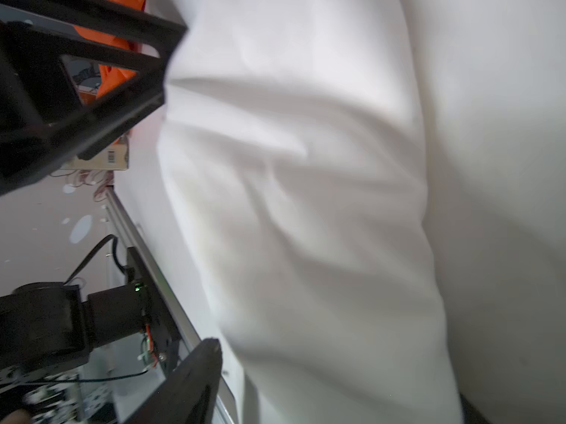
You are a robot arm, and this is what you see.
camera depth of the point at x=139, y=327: 0.341m
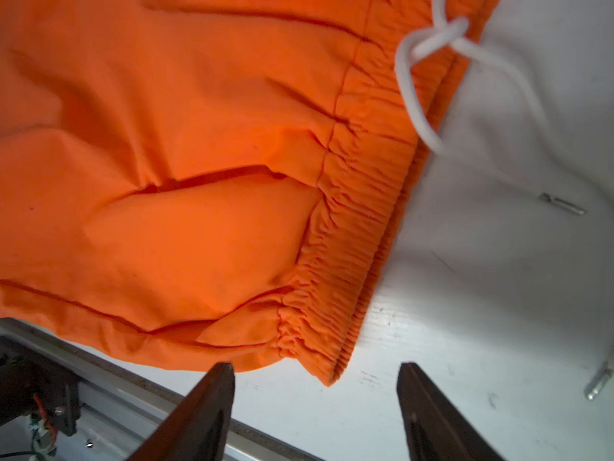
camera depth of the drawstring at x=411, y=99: 0.116m
